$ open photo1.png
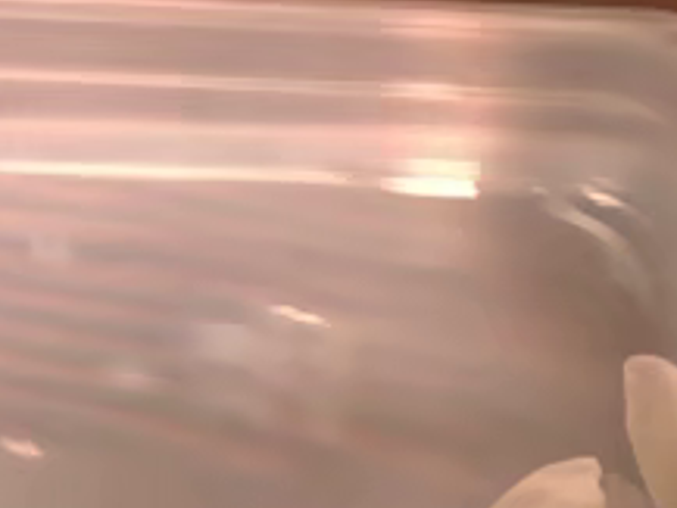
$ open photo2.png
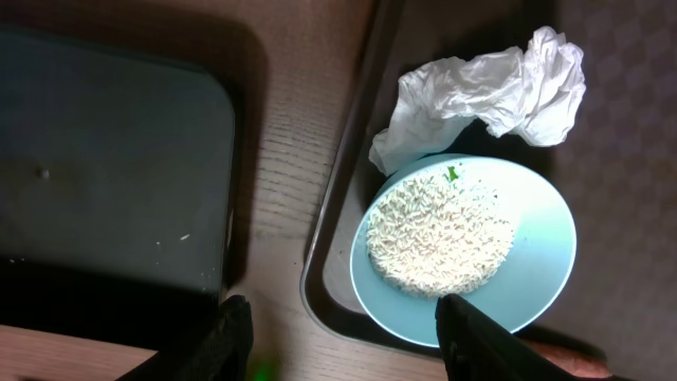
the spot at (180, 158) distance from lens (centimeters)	21.6
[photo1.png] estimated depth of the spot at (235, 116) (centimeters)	31.8
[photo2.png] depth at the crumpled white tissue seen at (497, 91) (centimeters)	16.1
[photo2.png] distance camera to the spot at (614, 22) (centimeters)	18.0
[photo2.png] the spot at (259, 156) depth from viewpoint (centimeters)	21.7
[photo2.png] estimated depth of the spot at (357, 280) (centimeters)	19.6
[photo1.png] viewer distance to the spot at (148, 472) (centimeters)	29.9
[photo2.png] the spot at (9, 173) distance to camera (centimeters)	22.5
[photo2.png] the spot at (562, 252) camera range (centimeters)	18.6
